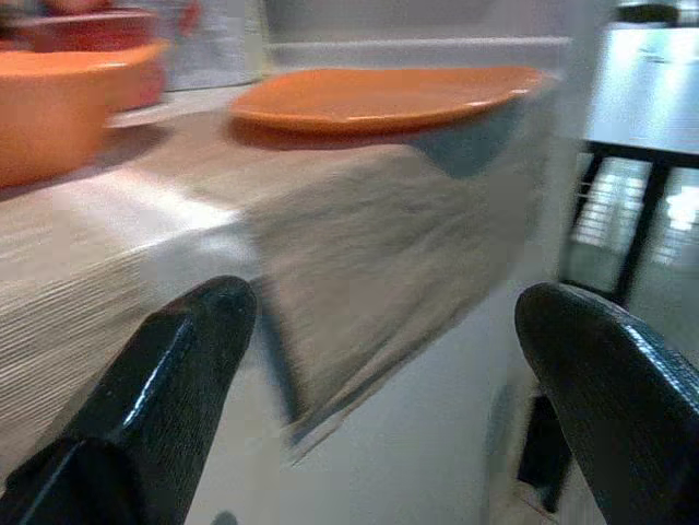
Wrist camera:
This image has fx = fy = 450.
What's nearer the camera in this picture, the point at [572, 424] or the point at [348, 257]? Return JSON.
Answer:
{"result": "point at [572, 424]"}
I want to know how far the point at [184, 467] is from the camera. (Unit: meters) Return JSON.
Answer:
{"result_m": 0.070}
How far does the point at [299, 338] lie from the point of view of this shot (meters)? Return JSON.
Answer:
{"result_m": 0.225}
The point at [661, 417] is how far from the camera (meters)? Return JSON.
Answer:
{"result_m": 0.061}
Say the depth of the point at [62, 293]. (Unit: meters) Return JSON.
Answer:
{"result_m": 0.137}
Estimate the camera's range to the point at [52, 242]. (Unit: meters) Return JSON.
Answer:
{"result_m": 0.165}
Kindly provide the distance between the point at [661, 417] and the point at [184, 467]. (Unit: meters) Return JSON.
Answer:
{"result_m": 0.071}
Using depth, how far is the point at [348, 257] from the point at [572, 424] (meters)? Return JSON.
Answer:
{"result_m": 0.162}
